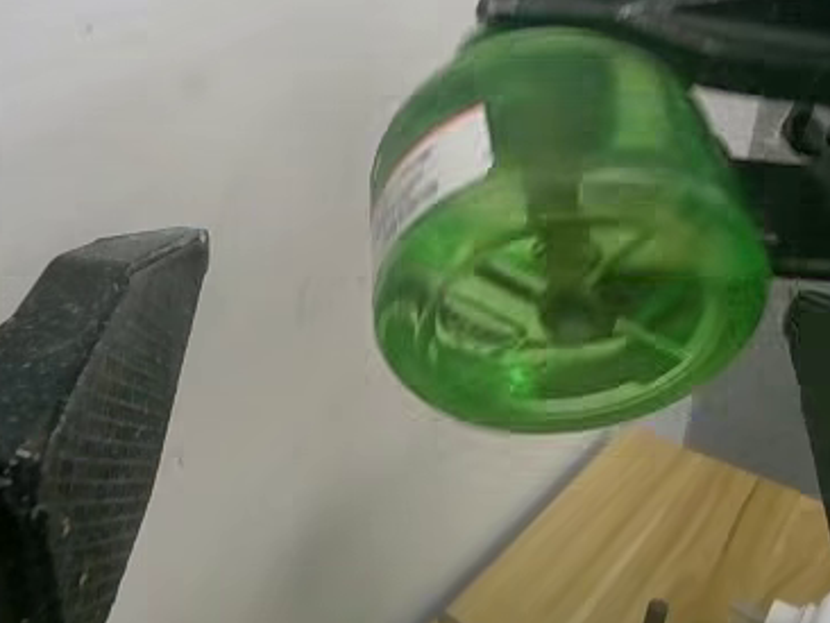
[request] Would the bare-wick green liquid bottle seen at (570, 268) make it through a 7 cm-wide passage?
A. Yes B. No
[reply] A
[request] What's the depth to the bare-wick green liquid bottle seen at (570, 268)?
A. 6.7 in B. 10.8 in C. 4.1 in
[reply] C
